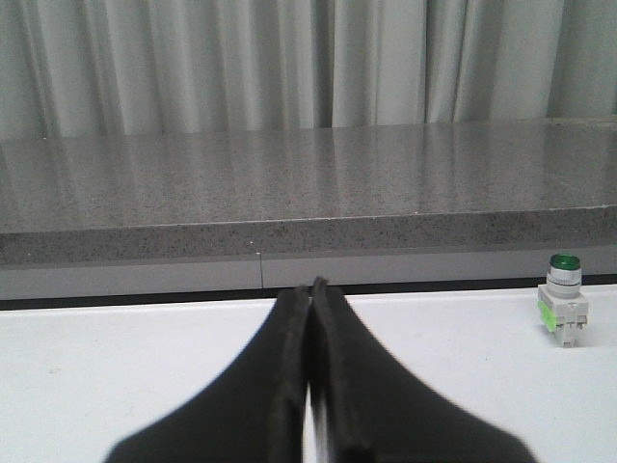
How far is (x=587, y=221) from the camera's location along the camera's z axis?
1.673ft

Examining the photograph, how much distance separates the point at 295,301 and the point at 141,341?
16.47 inches

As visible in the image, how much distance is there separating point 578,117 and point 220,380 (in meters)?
1.31

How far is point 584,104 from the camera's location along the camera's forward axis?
115.7 cm

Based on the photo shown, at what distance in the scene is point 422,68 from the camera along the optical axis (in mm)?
1068

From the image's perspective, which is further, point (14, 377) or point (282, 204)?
point (282, 204)

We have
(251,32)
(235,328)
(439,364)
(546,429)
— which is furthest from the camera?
(251,32)

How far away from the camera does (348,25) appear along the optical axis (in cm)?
104.1

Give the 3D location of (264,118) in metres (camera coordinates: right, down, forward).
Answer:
(-0.106, -0.218, 1.121)

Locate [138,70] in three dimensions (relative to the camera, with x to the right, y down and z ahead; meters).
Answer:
(-0.394, -0.321, 1.098)

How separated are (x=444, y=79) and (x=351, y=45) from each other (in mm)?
224

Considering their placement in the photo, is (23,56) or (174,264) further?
(23,56)

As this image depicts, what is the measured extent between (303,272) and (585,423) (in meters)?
0.30

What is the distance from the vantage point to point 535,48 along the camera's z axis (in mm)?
1089

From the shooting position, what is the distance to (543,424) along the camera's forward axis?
35.2 centimetres

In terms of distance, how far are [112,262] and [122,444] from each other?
51.8 centimetres

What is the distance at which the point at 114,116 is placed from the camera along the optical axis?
1.14 metres

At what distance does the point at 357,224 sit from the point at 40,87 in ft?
3.13

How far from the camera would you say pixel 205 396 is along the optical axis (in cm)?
6.9

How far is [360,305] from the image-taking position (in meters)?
0.53

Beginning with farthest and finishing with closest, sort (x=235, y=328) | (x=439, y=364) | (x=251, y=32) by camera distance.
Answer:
(x=251, y=32), (x=235, y=328), (x=439, y=364)

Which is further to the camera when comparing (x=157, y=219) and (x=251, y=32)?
(x=251, y=32)

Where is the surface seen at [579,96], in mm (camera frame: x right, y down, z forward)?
(656, -274, 1157)
